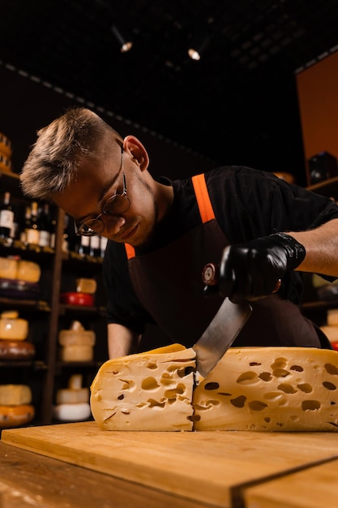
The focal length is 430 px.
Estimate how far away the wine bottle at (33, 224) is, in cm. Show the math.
Edges: (34, 201), (32, 245)
Physical size ≈ 35.2 cm
Size in pixels = √((34 - 32)² + (245 - 201)²) = 44 px
Distance = focal length × physical size / size in pixels = 430 × 35.2 / 44 = 344.0 cm
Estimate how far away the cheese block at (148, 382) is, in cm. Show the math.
Edges: (90, 387), (193, 387)
Physical size ≈ 28.2 cm
Size in pixels = 193 - 90 = 103 px
Distance = focal length × physical size / size in pixels = 430 × 28.2 / 103 = 117.7 cm
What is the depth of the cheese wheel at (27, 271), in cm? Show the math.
Edges: (17, 271), (41, 271)
Physical size ≈ 17.5 cm
Size in pixels = 41 - 17 = 24 px
Distance = focal length × physical size / size in pixels = 430 × 17.5 / 24 = 313.5 cm
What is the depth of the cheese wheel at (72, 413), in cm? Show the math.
Edges: (54, 413), (90, 411)
Physical size ≈ 27.1 cm
Size in pixels = √((90 - 54)² + (413 - 411)²) = 36 px
Distance = focal length × physical size / size in pixels = 430 × 27.1 / 36 = 323.7 cm
